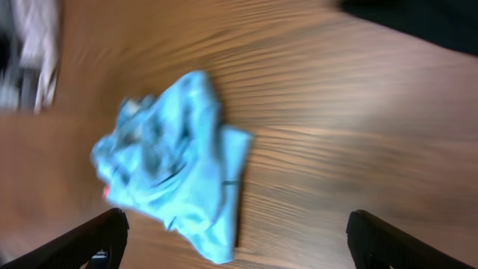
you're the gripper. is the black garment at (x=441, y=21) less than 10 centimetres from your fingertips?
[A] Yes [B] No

B

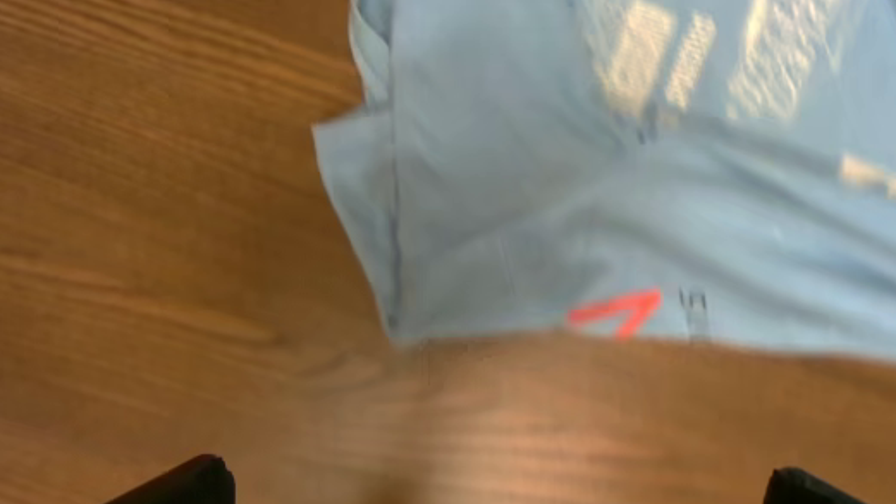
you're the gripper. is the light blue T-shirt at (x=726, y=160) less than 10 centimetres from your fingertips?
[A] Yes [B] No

B

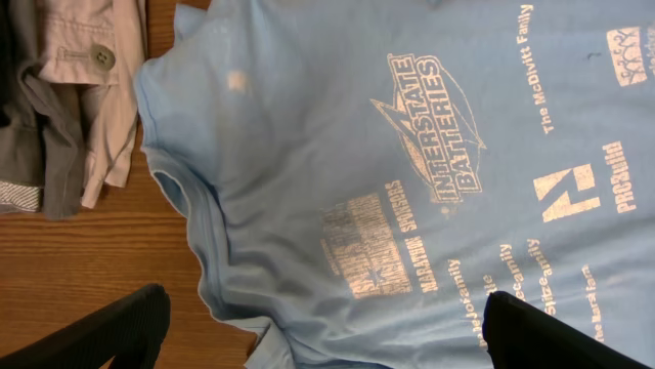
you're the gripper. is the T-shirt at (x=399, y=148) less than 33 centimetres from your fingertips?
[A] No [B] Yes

B

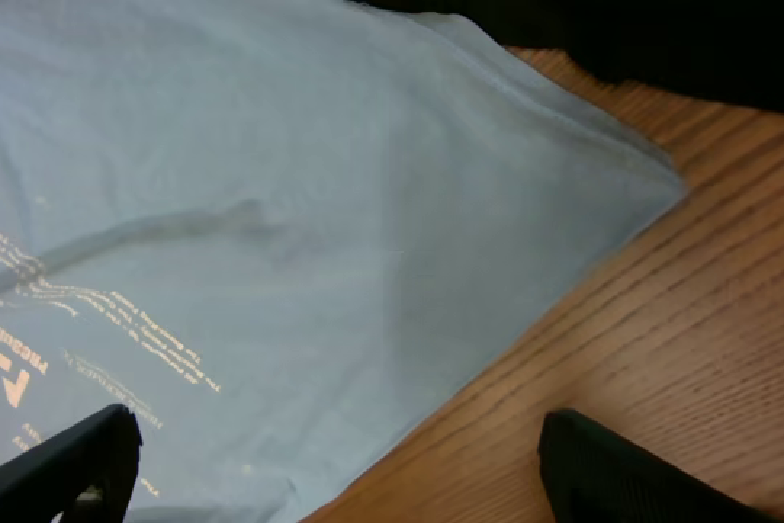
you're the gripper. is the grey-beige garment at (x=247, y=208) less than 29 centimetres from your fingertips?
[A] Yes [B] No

A

